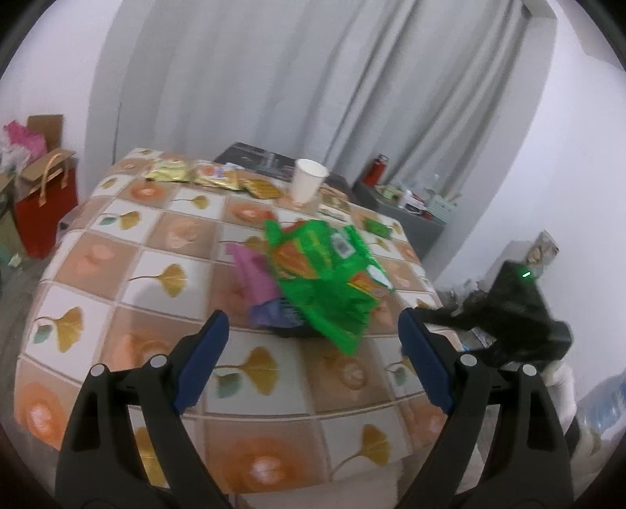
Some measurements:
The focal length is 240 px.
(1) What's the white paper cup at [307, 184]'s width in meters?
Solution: about 0.067 meters
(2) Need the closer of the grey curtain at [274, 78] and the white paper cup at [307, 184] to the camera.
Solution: the white paper cup
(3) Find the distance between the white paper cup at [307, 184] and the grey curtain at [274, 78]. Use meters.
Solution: about 0.837 meters
